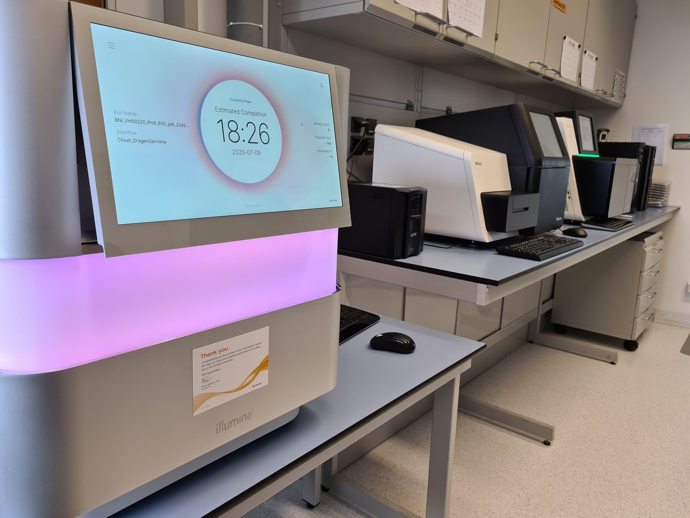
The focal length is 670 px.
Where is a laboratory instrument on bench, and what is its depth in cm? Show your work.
Location: (455, 184)
Opposite edges: (376, 138), (532, 226)
Apparent span = √((532 - 376)² + (226 - 138)²) = 179 px
Real span ≈ 70.6 cm
Distance from the camera = focal length × real span / apparent span = 670 × 70.6 / 179 = 264.3 cm
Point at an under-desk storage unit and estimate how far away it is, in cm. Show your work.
Location: (612, 290)
Opposite edges: (557, 330), (663, 250)
Apparent span = √((663 - 557)² + (330 - 250)²) = 133 px
Real span ≈ 86.8 cm
Distance from the camera = focal length × real span / apparent span = 670 × 86.8 / 133 = 437.3 cm
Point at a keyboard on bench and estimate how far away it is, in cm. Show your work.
Location: (539, 247)
Opposite edges: (497, 251), (581, 242)
Apparent span = √((581 - 497)² + (251 - 242)²) = 84 px
Real span ≈ 33.9 cm
Distance from the camera = focal length × real span / apparent span = 670 × 33.9 / 84 = 270.4 cm
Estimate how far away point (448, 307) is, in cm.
328.8
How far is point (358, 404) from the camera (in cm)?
169.5
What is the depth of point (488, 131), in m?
2.86
